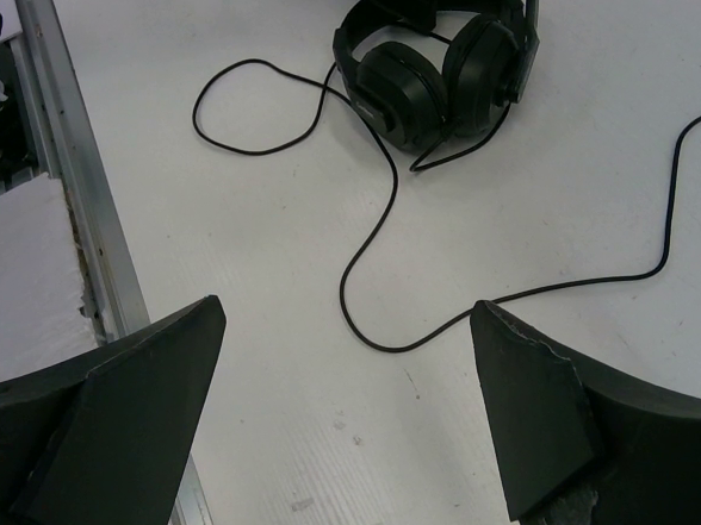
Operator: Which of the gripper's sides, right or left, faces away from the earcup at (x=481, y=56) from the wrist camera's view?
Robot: left
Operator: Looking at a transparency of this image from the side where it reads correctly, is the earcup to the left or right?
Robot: right
